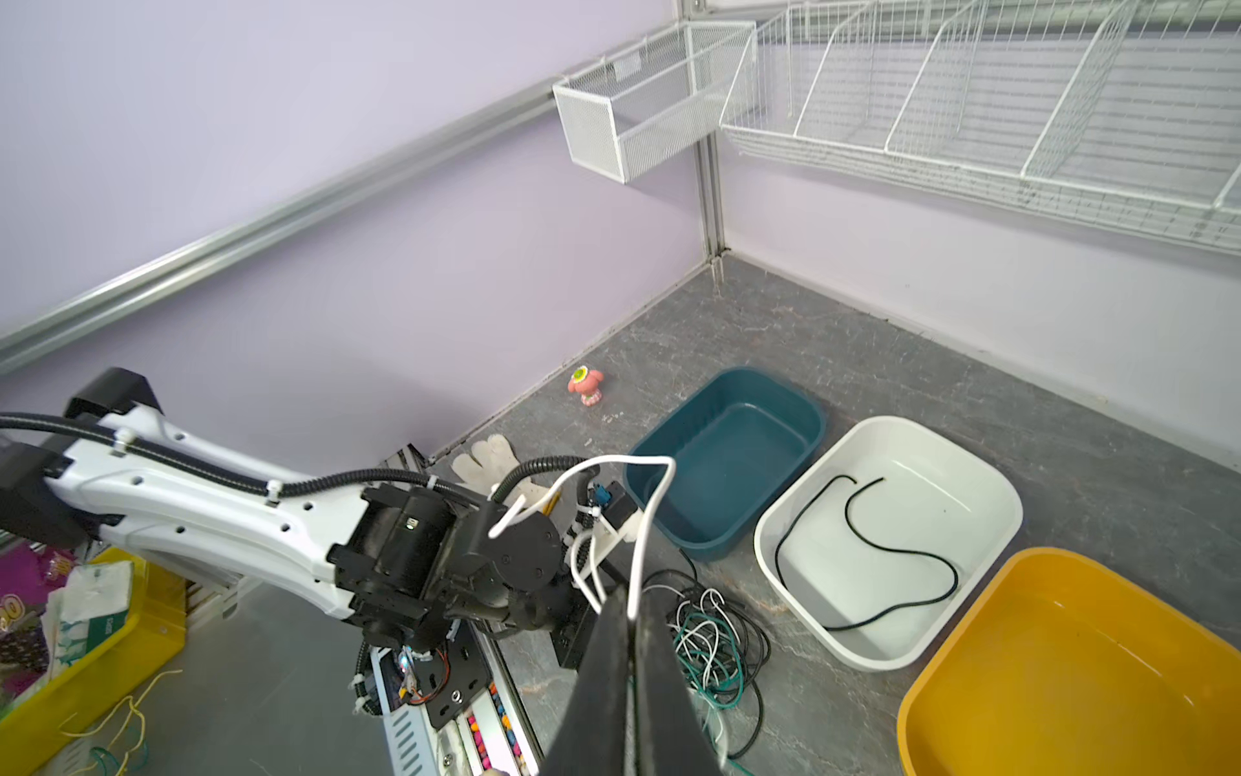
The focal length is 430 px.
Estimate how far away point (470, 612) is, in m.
0.365
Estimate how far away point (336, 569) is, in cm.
31.0
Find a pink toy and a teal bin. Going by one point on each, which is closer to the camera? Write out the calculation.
Pink toy: at (583, 383), depth ~ 69.6 cm
Teal bin: at (743, 434), depth ~ 61.2 cm
Comparison: 61.2 < 69.6
Answer: teal bin
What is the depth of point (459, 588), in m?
0.338
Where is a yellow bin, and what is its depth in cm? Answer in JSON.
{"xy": [148, 639], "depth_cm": 56.4}
